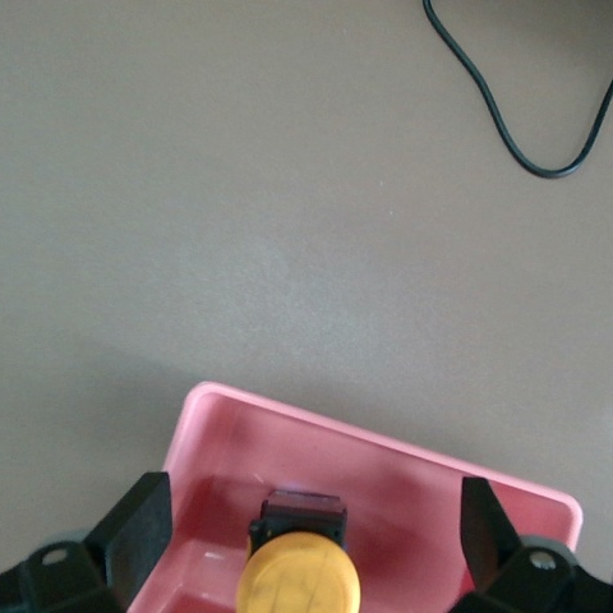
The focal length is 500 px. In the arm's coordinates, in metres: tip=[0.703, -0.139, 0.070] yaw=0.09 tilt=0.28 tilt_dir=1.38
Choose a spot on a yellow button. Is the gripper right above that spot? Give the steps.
Yellow button: at (296, 589)
Going straight down, the gripper lands at: (317, 457)
Gap right in the picture ≈ -0.008 m
Gap up in the picture ≈ -0.028 m
Picture right, in the arm's axes = (cos(yaw), sin(yaw)) = (cos(0.09), sin(0.09)) = (0.996, 0.090)
Picture up, in the arm's axes = (-sin(yaw), cos(yaw)) = (-0.090, 0.996)
Move = gap right × picture right + gap up × picture up = -0.008 × (0.996, 0.090) + (-0.028) × (-0.090, 0.996) = (-0.005, -0.029) m
New position = tip + move = (0.703, -0.139) + (-0.005, -0.029) = (0.698, -0.168) m
Length of the move = √((-0.005)² + (-0.029)²) = 0.029 m
Lined up (within 0.02 m)? 0.029 ≥ 0.02, so no
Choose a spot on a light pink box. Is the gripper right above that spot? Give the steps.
Light pink box: at (376, 466)
Going straight down, the gripper lands at: (317, 457)
Gap right in the picture ≈ 0.028 m
Gap up in the picture ≈ -0.006 m
Picture right, in the arm's axes = (cos(yaw), sin(yaw)) = (cos(0.09), sin(0.09)) = (0.996, 0.090)
Picture up, in the arm's axes = (-sin(yaw), cos(yaw)) = (-0.090, 0.996)
Move = gap right × picture right + gap up × picture up = 0.028 × (0.996, 0.090) + (-0.006) × (-0.090, 0.996) = (0.028, -0.003) m
New position = tip + move = (0.703, -0.139) + (0.028, -0.003) = (0.731, -0.142) m
Length of the move = √(0.028² + (-0.003)²) = 0.028 m
Lined up (within 0.02 m)? 0.028 ≥ 0.02, so no
